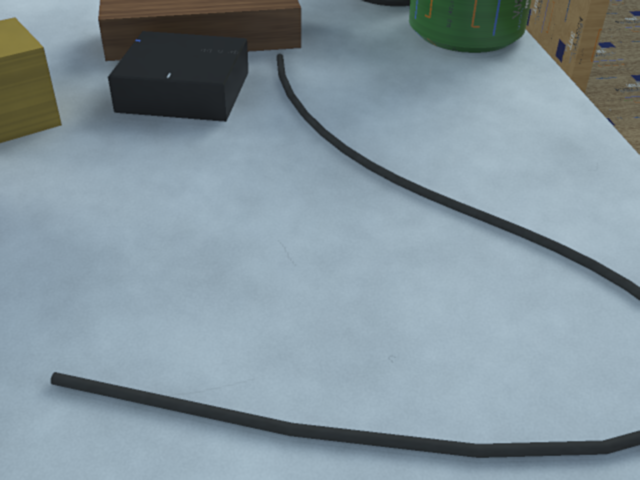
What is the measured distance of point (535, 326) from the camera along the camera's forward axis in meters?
0.27

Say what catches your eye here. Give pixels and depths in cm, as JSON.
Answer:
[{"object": "box", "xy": [180, 76], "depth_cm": 37.6}]

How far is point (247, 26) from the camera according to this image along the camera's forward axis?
1.442 feet

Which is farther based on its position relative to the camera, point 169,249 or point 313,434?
point 169,249

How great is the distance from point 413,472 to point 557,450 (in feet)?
0.15

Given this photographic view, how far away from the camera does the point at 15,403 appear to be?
243 millimetres

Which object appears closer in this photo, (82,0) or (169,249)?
(169,249)

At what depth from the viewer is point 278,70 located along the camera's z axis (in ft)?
1.39

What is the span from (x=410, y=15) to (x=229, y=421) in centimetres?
31.7

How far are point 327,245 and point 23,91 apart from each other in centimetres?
17.1

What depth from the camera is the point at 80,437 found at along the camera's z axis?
233 mm

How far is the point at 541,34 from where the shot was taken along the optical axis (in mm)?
2182

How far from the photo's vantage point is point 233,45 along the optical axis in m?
0.41

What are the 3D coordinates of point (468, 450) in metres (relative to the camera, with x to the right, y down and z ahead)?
(0.045, 0.064, 0.227)

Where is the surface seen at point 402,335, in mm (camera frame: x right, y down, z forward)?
(30, 35, 269)

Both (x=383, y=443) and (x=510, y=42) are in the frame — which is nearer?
(x=383, y=443)

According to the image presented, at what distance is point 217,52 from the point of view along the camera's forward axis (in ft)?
1.31

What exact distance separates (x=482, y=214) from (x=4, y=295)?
0.20 meters
